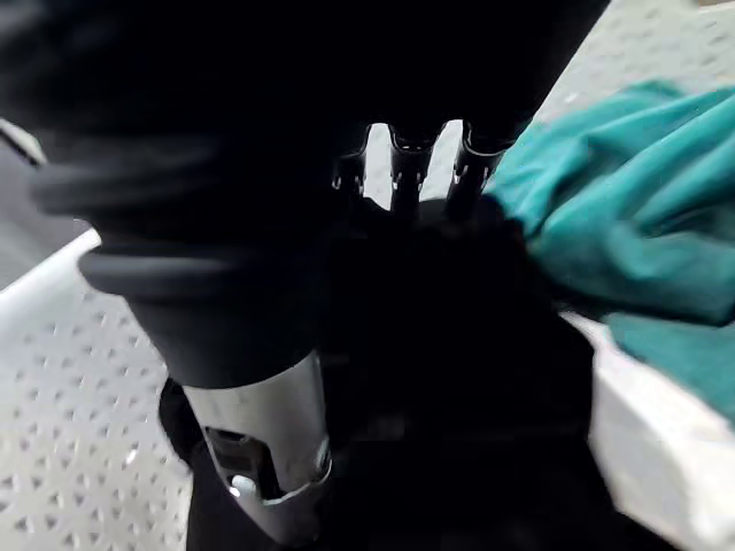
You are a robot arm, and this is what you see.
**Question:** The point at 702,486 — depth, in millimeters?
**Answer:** Approximately 97 mm

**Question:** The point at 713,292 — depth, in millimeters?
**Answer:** Approximately 114 mm

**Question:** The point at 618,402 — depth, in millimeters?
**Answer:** Approximately 117 mm

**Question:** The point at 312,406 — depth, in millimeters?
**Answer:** Approximately 71 mm

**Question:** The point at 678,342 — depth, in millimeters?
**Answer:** Approximately 119 mm

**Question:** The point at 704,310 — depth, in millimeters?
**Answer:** Approximately 117 mm

